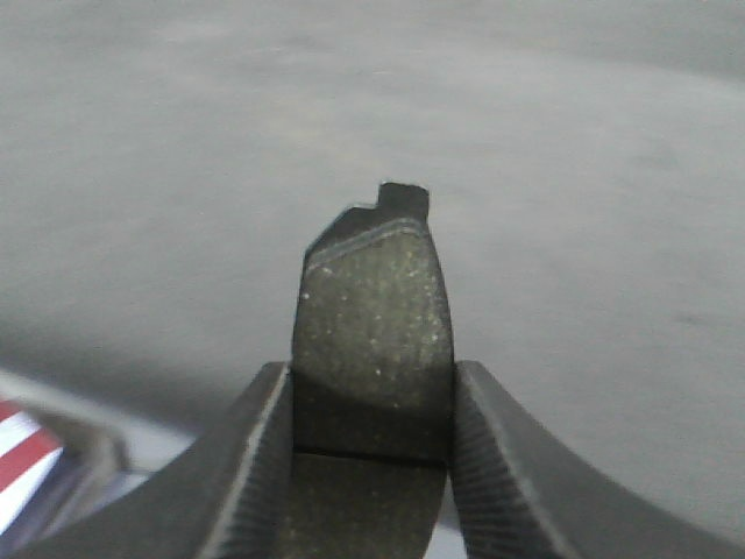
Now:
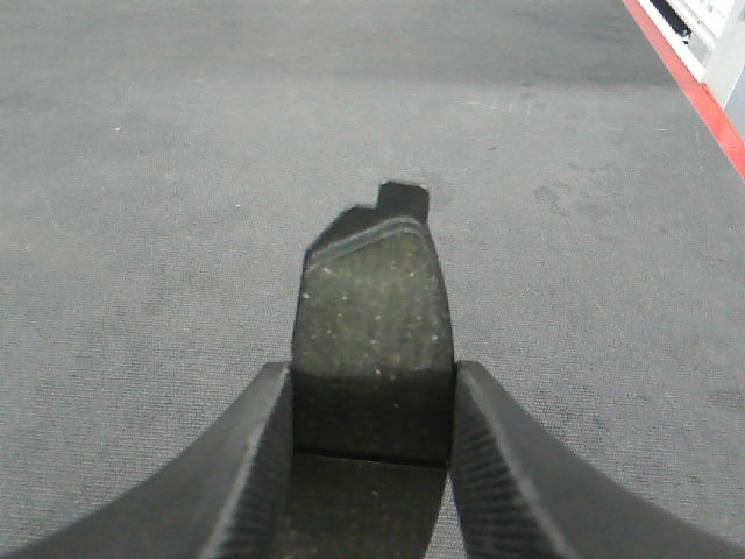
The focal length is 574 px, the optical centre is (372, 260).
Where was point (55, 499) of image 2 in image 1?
hidden
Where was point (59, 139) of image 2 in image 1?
[339, 75]
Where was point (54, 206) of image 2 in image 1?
[341, 123]
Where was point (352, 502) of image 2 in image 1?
moved
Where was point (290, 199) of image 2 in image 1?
[532, 147]
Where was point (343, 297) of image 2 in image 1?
moved
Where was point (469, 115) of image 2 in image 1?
[699, 103]
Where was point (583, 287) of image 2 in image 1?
out of view
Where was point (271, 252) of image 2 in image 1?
[518, 184]
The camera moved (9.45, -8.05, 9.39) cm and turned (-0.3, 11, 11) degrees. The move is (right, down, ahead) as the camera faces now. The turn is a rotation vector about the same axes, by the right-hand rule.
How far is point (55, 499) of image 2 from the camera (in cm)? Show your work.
In image 1: hidden, so can't triangulate
Depth by eye ≈ 31.2 cm
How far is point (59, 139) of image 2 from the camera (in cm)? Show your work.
In image 1: (339, 75)
Lens distortion: small
Without the rotation = (339, 75) rotated by (0.3, -11, -11) degrees = (189, 86)
Shift in x = 189 − 59 = 130 px
Pixels from centre = 189 − 372 = -183 px
Depth = (focal length × move right − pixels from centre × move ahead) / shift = (574 × 9.45 − (-183) × 9.39) / 130 = (5424.3 − (-1718.37)) / 130 = 7142.67 / 130 = 54.9 cm
